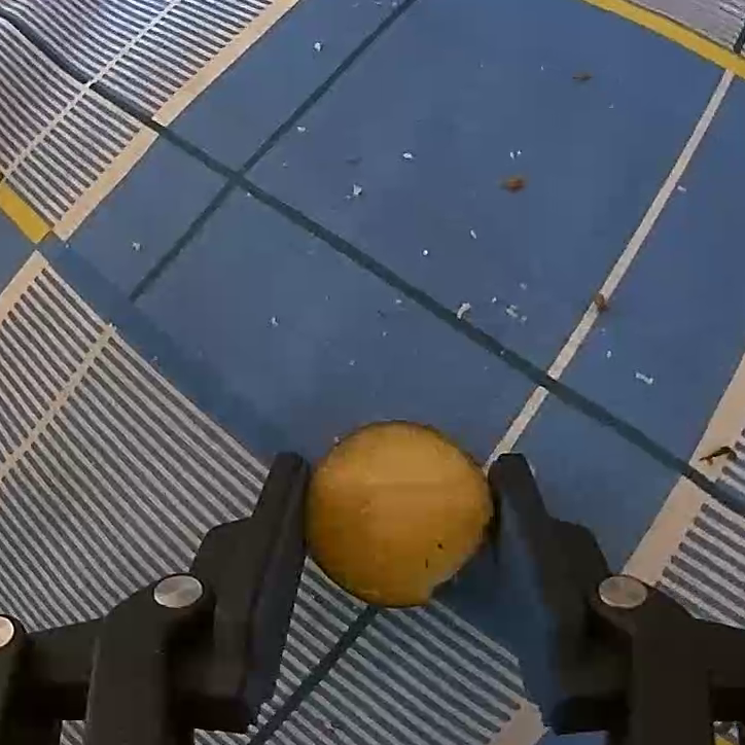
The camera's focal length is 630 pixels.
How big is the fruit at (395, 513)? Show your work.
Physical size ≈ 3.1 cm
Opposite edges: (328, 453), (457, 569)
Apparent size = √((457 − 328)² + (569 − 453)²) = 173 px
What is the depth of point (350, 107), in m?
0.168
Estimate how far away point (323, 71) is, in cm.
17.4
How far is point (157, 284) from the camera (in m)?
0.155
